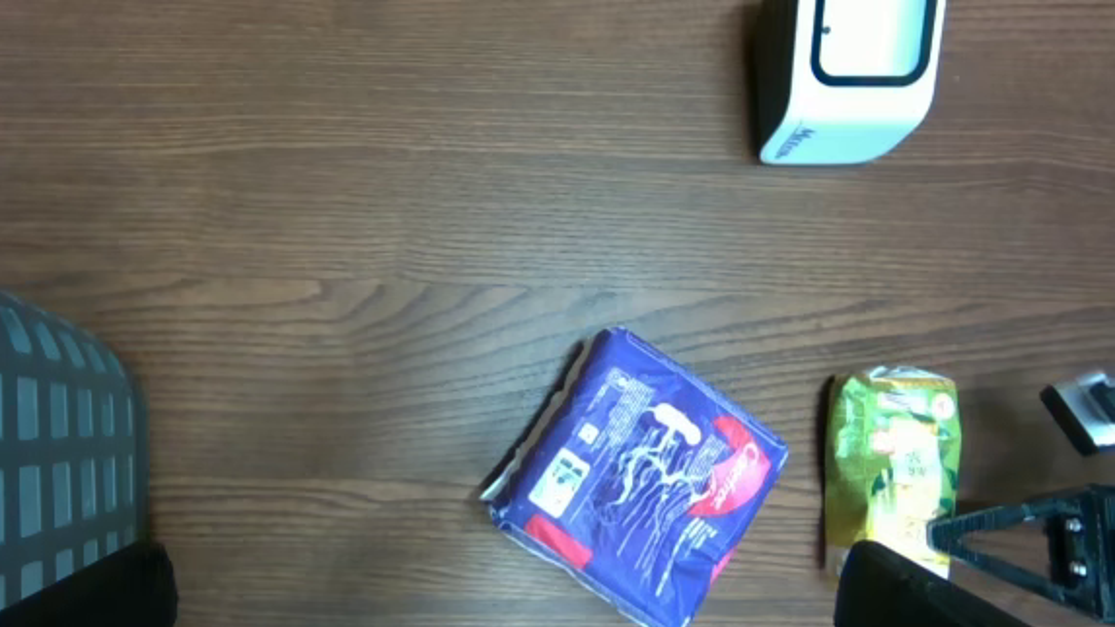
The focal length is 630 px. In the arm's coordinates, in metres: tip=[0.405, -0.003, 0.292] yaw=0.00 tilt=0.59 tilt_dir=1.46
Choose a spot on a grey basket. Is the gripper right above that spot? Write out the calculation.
Grey basket: pixel (6, 398)
Spot straight below the gripper: (454, 471)
Gap right in the image ≈ -0.169 m
Gap up in the image ≈ 0.032 m
Image right, in the arm's axes = (cos(yaw), sin(yaw)) = (cos(0.00), sin(0.00)) = (1.000, 0.000)
Image up, in the arm's axes = (-sin(yaw), cos(yaw)) = (0.000, 1.000)
Move = gap right * image right + gap up * image up = -0.169 * (1.000, 0.000) + 0.032 * (0.000, 1.000) = (-0.169, 0.032) m
Target = tip + move = (0.405, -0.003) + (-0.169, 0.032) = (0.236, 0.029) m
Length of the move = sqrt((-0.169)^2 + 0.032^2) = 0.172 m
Lined up (within 0.02 m)? 0.172 >= 0.02, so no
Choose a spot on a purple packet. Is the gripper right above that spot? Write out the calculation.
Purple packet: pixel (633, 485)
Spot straight below the gripper: (454, 471)
Gap right in the image ≈ 0.094 m
Gap up in the image ≈ -0.004 m
Image right, in the arm's axes = (cos(yaw), sin(yaw)) = (cos(0.00), sin(0.00)) = (1.000, 0.000)
Image up, in the arm's axes = (-sin(yaw), cos(yaw)) = (0.000, 1.000)
Move = gap right * image right + gap up * image up = 0.094 * (1.000, 0.000) + (-0.004) * (0.000, 1.000) = (0.094, -0.004) m
Target = tip + move = (0.405, -0.003) + (0.094, -0.004) = (0.499, -0.007) m
Length of the move = sqrt(0.094^2 + (-0.004)^2) = 0.094 m
Lined up (within 0.02 m)? 0.094 >= 0.02, so no
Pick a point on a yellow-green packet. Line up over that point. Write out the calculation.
Yellow-green packet: pixel (892, 431)
Spot straight below the gripper: (454, 471)
Gap right in the image ≈ 0.259 m
Gap up in the image ≈ 0.027 m
Image right, in the arm's axes = (cos(yaw), sin(yaw)) = (cos(0.00), sin(0.00)) = (1.000, 0.000)
Image up, in the arm's axes = (-sin(yaw), cos(yaw)) = (0.000, 1.000)
Move = gap right * image right + gap up * image up = 0.259 * (1.000, 0.000) + 0.027 * (0.000, 1.000) = (0.259, 0.027) m
Target = tip + move = (0.405, -0.003) + (0.259, 0.027) = (0.664, 0.024) m
Length of the move = sqrt(0.259^2 + 0.027^2) = 0.260 m
Lined up before the move (within 0.02 m)? 0.260 >= 0.02, so no
